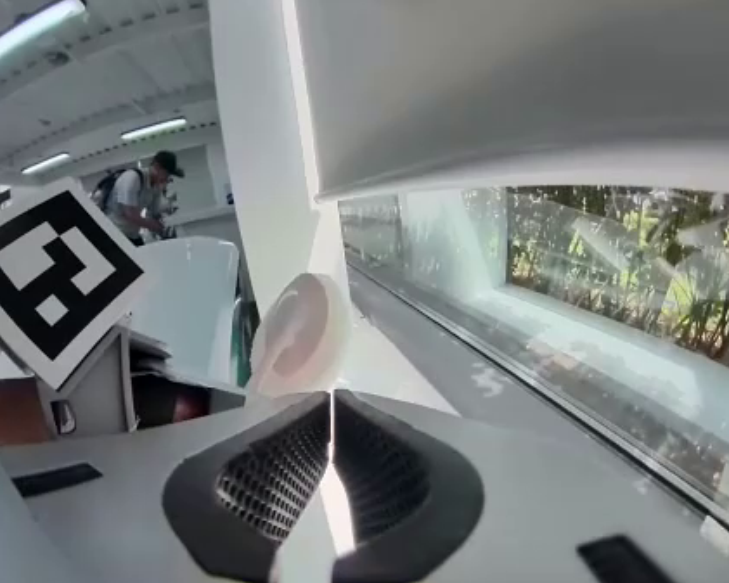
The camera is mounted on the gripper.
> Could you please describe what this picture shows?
A gripper with dark, textured fingers points towards a pale, rounded object beside a window with plants outside, while a black-and-white square marker and a person in a cap appear on the left.
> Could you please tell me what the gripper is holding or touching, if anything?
It seems to be holding or touching a pale, translucent, rounded object at its fingertips, though the contact is hard to confirm.
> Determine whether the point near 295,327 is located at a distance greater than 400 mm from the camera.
no
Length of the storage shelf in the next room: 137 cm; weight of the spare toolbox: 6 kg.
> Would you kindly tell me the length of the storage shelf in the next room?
The storage shelf in the next room is 137 cm long.
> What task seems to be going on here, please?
Possibly handling a pale, rounded object near a window.
